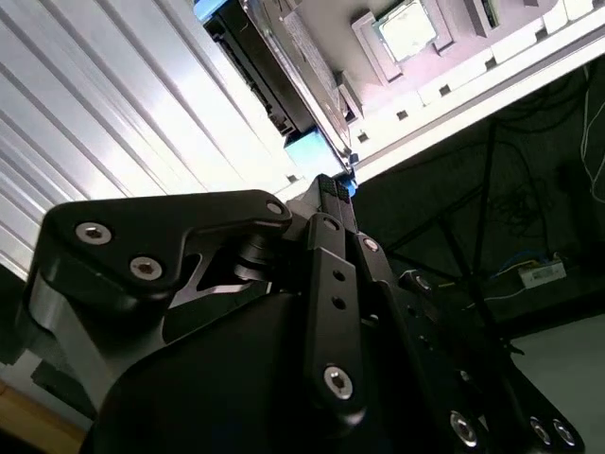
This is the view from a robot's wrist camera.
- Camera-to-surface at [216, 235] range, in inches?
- 3.8 in.
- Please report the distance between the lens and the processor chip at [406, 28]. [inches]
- 10.9 in.
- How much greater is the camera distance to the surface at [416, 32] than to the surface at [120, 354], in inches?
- 8.3 in.
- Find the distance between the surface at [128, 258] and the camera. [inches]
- 2.8 in.
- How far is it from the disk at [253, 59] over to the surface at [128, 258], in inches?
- 5.1 in.
